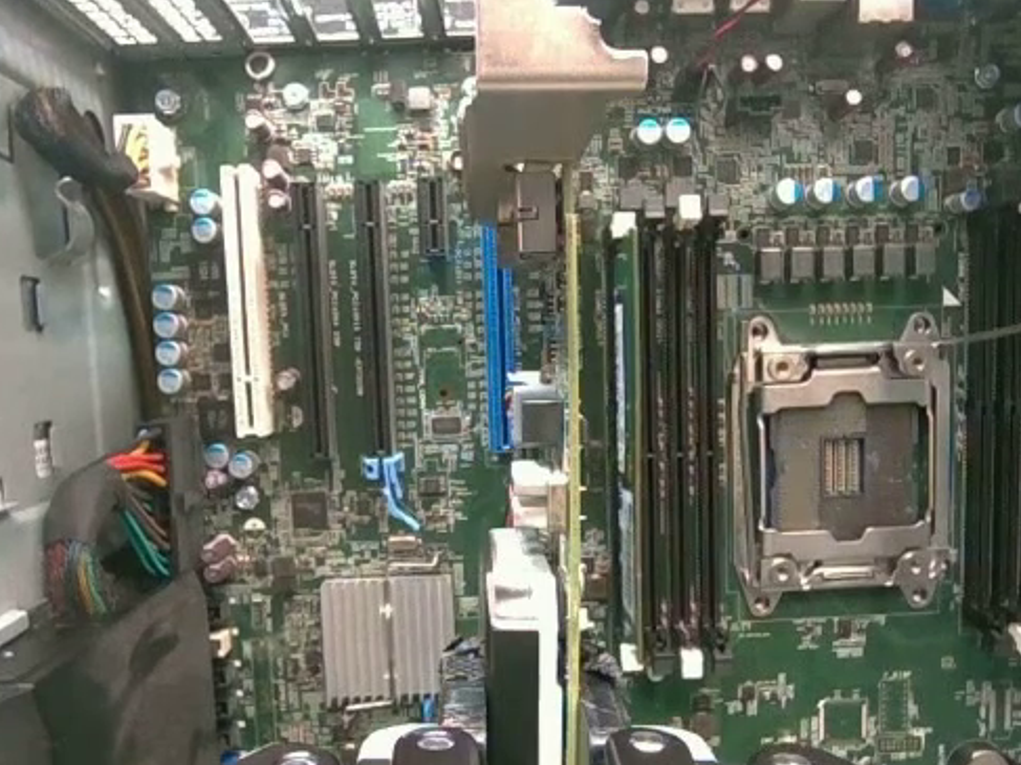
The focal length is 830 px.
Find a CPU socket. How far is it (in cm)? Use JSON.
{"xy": [839, 426], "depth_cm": 27.9}
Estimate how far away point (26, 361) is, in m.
0.21
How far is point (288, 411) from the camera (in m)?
0.28
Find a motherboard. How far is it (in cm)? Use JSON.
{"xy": [831, 195], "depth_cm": 26.7}
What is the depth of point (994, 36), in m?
0.27
